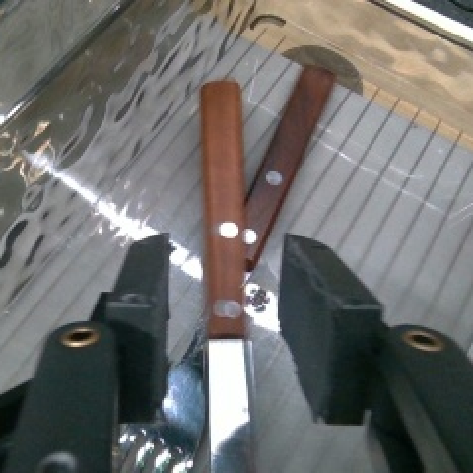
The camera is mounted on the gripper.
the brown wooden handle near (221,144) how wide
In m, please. The brown wooden handle near (221,144): about 0.013 m.
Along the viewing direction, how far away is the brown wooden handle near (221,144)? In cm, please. Close to 15.9 cm.
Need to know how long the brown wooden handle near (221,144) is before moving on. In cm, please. Somewhere around 9.6 cm.
